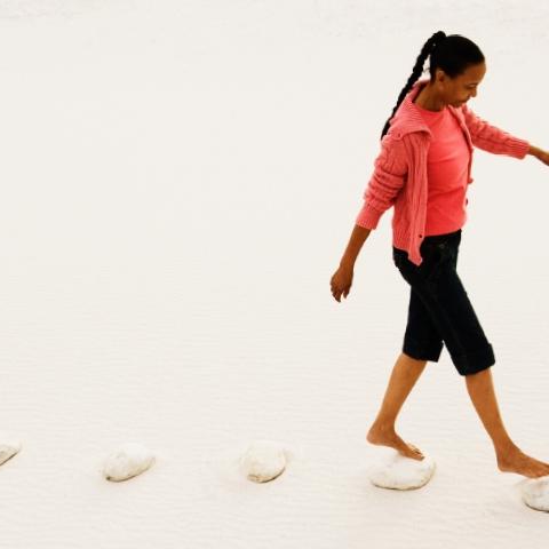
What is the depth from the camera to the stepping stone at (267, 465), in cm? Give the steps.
Opposite edges: (240, 462), (288, 462)
True span across the view ≈ 23.2 cm
Apparent span = 288 - 240 = 48 px
Focal length ≈ 1440 px
Depth = focal length × true span / apparent span = 1440 × 23.2 / 48 = 696.0 cm
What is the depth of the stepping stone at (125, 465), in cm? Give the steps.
Opposite edges: (102, 475), (151, 451)
True span across the view ≈ 26.6 cm
Apparent span = √((151 - 102)² + (475 - 451)²) = 55 px
Depth = focal length × true span / apparent span = 1440 × 26.6 / 55 = 696.4 cm
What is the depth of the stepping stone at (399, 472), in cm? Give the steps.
Opposite edges: (373, 469), (432, 477)
True span across the view ≈ 27.1 cm
Apparent span = √((432 - 373)² + (477 - 469)²) = 60 px
Depth = focal length × true span / apparent span = 1440 × 27.1 / 60 = 650.4 cm
